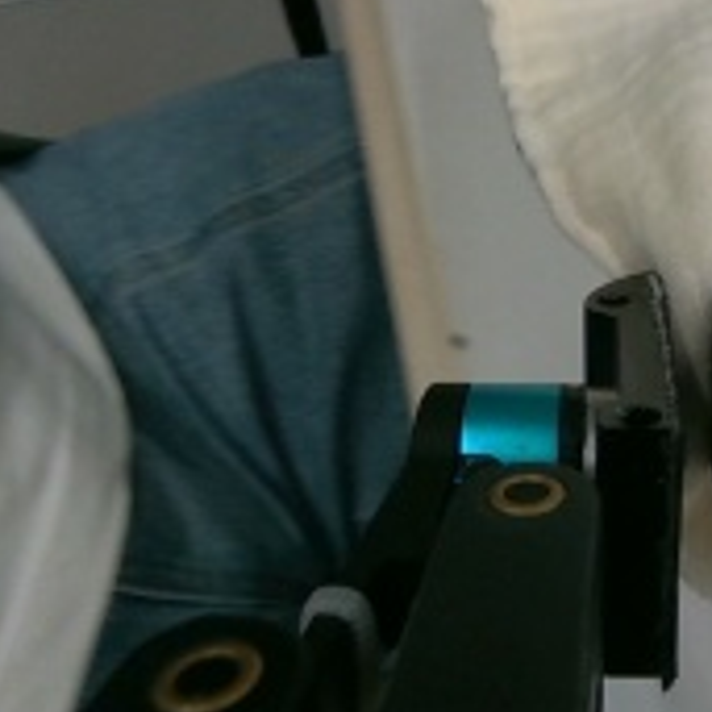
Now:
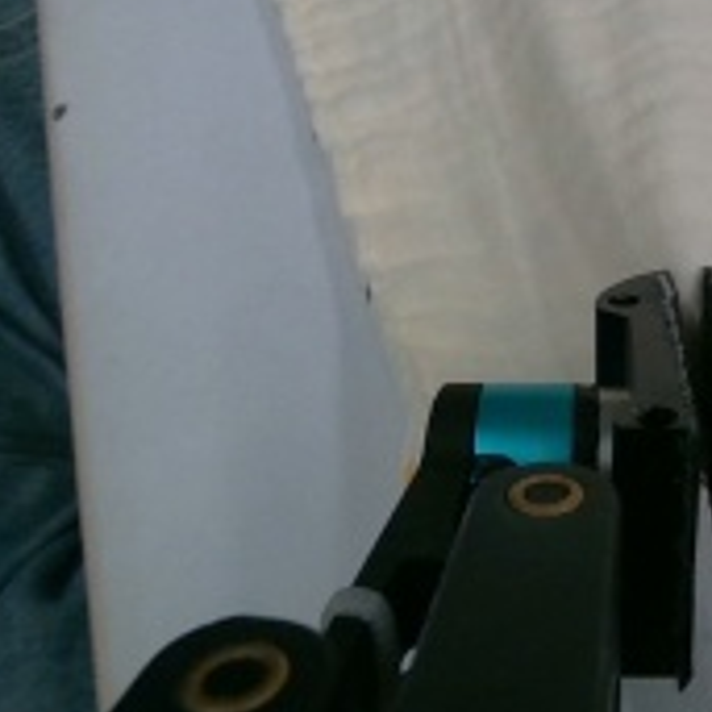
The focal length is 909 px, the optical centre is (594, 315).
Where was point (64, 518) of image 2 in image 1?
hidden
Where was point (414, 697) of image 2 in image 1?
on the gripper
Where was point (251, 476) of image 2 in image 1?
out of view
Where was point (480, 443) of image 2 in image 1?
on the gripper
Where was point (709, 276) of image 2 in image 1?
on the gripper
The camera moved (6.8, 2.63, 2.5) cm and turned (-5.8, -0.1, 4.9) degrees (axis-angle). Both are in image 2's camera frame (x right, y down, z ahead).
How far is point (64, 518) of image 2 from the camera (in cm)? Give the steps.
Match in image 1: hidden, so can't triangulate
Estimated depth ≈ 25.5 cm
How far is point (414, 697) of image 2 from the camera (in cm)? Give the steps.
Match in image 1: it moves with the camera, so can't triangulate
Estimated depth ≈ 5.1 cm
